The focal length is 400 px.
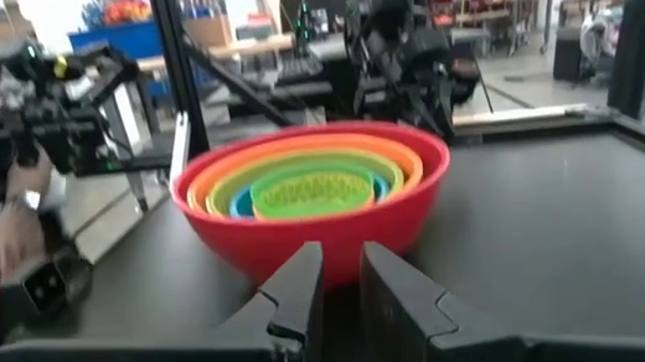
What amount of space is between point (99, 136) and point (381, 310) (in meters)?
0.94

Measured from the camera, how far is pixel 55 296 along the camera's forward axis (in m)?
0.42

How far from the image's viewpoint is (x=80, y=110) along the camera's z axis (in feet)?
2.70

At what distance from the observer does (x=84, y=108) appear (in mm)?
829

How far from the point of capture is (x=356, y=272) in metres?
0.35

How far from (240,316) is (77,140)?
3.091 feet

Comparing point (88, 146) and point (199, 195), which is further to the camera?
point (88, 146)

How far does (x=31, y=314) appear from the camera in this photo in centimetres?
39.7

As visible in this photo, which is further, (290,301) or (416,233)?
(416,233)

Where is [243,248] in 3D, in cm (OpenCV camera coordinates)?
(-6.6, 5.7, 33.1)

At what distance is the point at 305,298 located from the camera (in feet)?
0.23

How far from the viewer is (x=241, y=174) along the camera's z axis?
479mm

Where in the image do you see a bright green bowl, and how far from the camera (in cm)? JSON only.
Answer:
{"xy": [313, 195], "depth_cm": 46.9}

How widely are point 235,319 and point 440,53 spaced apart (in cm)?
55.7

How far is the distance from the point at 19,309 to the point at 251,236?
288mm

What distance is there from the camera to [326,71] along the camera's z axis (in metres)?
1.84

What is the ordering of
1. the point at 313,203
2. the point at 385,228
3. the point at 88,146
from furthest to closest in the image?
the point at 88,146, the point at 313,203, the point at 385,228

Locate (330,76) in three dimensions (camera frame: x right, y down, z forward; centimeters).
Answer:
(3.2, -47.4, 184.0)
